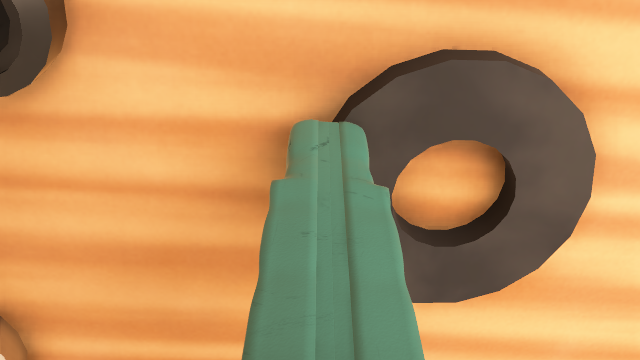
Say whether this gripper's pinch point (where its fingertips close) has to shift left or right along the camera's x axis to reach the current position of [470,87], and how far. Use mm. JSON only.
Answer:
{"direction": "right", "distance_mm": 41}

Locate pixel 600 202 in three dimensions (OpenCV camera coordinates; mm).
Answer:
(98, 8, 196)

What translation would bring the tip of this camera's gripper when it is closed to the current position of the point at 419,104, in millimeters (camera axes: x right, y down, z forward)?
(27, -12, -5)

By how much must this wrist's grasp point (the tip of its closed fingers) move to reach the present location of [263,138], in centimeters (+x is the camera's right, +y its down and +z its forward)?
(-2.0, -0.3, 0.8)

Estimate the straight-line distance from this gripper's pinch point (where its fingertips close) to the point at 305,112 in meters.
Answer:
0.01

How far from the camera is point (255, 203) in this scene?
0.616 feet

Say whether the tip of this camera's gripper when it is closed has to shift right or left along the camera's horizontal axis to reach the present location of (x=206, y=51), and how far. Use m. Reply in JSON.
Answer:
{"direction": "left", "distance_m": 0.034}

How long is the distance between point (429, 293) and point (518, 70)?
8.3cm

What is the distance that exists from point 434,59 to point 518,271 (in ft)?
0.27

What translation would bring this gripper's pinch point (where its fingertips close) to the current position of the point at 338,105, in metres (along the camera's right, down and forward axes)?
(0.004, -0.013, 0.004)

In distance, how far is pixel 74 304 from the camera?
0.671 feet

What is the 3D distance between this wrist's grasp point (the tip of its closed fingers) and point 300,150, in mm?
24

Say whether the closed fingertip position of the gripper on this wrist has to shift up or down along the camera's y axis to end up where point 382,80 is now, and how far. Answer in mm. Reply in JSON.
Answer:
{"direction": "up", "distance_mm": 19}

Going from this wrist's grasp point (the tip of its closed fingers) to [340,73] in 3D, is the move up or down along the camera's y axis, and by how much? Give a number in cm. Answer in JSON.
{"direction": "up", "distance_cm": 2.2}

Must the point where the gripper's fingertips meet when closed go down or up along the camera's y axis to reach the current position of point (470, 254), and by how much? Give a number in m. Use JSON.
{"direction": "down", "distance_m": 0.035}

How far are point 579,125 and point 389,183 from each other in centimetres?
5.9

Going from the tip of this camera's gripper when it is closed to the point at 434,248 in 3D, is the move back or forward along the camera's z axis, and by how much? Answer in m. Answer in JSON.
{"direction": "forward", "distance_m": 0.021}

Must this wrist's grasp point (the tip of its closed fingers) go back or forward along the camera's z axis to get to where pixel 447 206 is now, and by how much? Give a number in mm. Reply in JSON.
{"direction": "forward", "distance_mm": 25}

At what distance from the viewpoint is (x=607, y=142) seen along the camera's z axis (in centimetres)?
18.4

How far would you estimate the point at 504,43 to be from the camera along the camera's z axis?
16.6 centimetres
